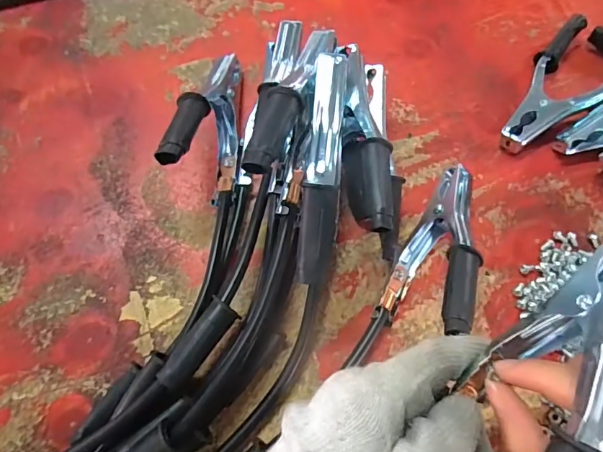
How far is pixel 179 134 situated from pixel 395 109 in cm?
19.5

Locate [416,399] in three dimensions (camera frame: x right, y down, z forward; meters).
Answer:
(0.053, 0.079, 0.204)

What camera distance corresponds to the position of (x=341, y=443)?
0.192 metres

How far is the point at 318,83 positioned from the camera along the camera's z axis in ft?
0.930

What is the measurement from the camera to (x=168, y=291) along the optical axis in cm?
33.8

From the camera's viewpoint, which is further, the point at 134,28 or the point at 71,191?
the point at 134,28

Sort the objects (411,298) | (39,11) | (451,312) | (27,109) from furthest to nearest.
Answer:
(39,11), (27,109), (411,298), (451,312)

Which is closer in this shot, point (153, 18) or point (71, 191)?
point (71, 191)

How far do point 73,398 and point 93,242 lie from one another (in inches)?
4.40

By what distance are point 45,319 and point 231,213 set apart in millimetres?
155

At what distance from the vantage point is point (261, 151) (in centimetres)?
25.5

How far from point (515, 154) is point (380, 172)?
0.550 feet

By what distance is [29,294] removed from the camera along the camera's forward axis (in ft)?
1.110

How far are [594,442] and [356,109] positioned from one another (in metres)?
0.227

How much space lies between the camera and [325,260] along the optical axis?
0.863ft

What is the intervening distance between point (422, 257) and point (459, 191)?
0.188ft

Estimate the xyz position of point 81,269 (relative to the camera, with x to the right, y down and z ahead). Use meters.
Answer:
(-0.168, 0.033, 0.344)

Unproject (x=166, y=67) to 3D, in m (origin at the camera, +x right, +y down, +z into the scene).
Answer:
(-0.123, -0.146, 0.403)

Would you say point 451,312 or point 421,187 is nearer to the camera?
point 451,312

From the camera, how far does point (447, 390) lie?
0.700 feet

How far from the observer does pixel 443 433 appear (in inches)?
7.61

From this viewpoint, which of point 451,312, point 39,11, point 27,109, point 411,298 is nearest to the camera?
point 451,312

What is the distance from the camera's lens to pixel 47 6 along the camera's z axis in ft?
1.401
